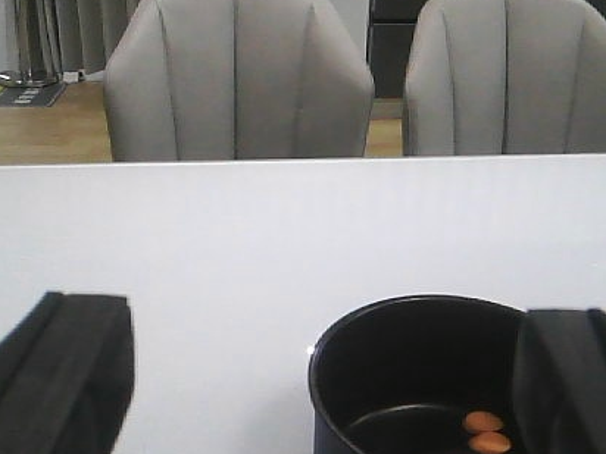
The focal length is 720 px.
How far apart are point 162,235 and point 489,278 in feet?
1.063

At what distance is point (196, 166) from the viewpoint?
90.4cm

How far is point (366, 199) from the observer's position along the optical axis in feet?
2.713

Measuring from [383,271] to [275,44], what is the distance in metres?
0.760

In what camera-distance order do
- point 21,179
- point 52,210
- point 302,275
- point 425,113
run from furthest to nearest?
point 425,113 → point 21,179 → point 52,210 → point 302,275

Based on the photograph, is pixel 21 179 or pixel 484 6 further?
pixel 484 6

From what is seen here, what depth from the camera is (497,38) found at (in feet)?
4.490

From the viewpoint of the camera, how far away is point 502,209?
811 mm

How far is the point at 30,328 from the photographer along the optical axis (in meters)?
0.098

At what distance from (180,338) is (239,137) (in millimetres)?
846

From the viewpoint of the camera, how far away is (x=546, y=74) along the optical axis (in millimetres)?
1368

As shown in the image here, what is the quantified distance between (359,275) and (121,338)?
0.576 meters

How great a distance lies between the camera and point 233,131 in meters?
1.376

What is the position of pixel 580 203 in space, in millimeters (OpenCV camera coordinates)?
(323, -27, 832)

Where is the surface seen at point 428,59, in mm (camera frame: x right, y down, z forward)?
(229, -305, 1289)

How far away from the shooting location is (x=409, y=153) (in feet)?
4.278

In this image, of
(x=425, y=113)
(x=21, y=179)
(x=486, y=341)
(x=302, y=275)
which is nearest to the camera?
(x=486, y=341)

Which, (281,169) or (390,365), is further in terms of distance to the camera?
(281,169)

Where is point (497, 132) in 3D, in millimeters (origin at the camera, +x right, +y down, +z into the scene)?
(385, -186, 1405)

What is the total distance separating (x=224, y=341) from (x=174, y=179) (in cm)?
33.6

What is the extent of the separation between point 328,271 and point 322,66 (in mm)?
702

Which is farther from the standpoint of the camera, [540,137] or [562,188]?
[540,137]

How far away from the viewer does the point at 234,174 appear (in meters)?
0.884
